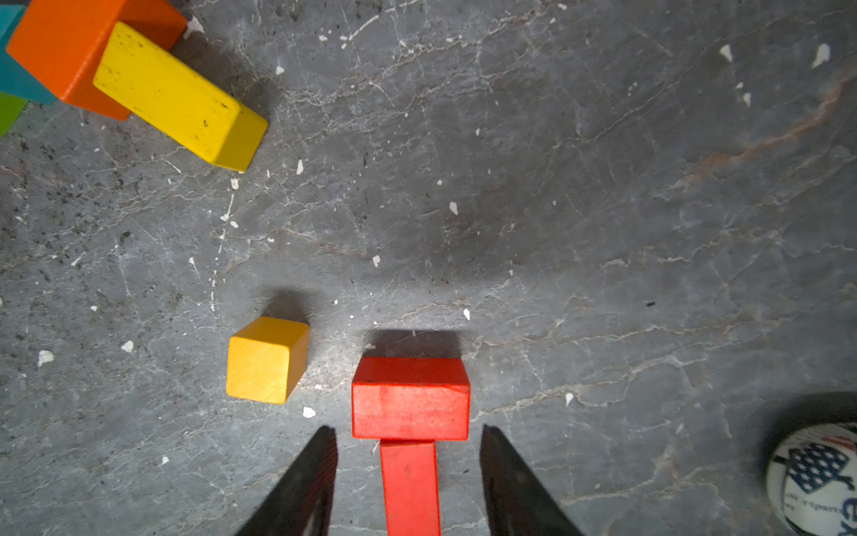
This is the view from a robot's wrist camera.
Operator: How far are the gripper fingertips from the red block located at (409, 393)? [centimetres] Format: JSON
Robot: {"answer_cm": 5.7}
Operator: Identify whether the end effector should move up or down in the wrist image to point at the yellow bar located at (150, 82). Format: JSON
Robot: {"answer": "up"}
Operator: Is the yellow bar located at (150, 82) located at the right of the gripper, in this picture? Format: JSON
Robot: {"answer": false}
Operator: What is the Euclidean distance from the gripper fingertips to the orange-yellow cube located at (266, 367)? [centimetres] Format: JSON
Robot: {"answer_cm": 9.0}
